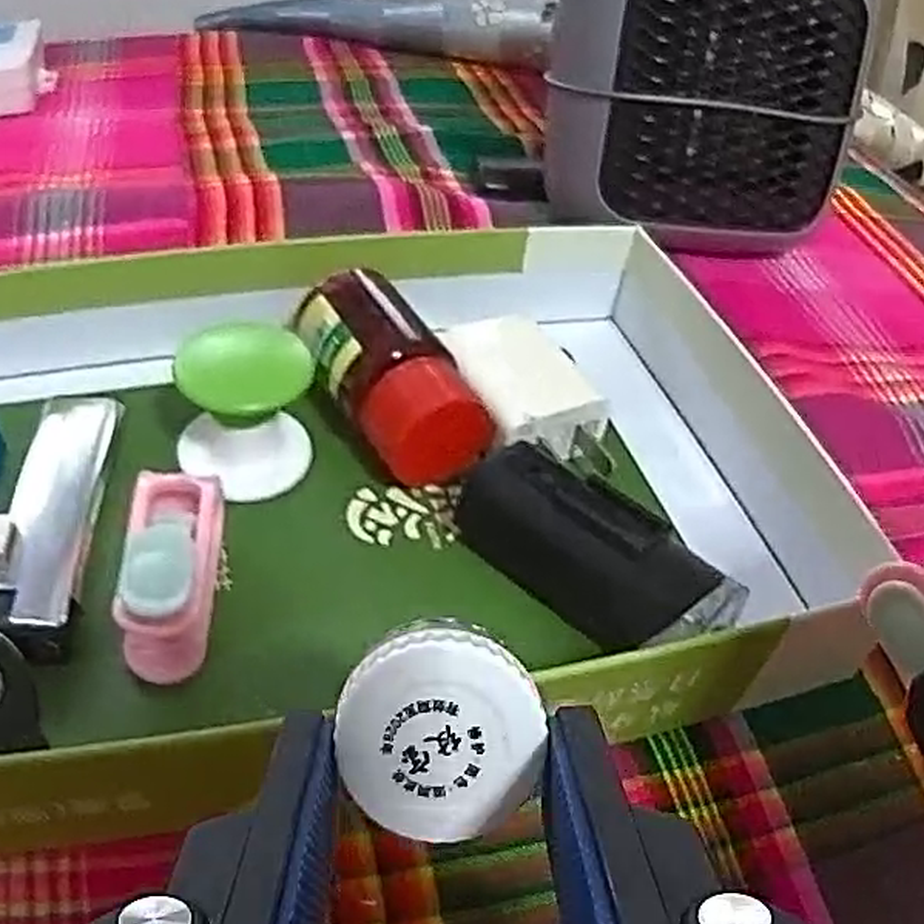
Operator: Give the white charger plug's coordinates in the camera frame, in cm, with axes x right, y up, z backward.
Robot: (2.5, 2.9, -24.2)
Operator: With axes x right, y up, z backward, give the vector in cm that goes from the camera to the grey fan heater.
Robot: (9.2, 14.4, -28.7)
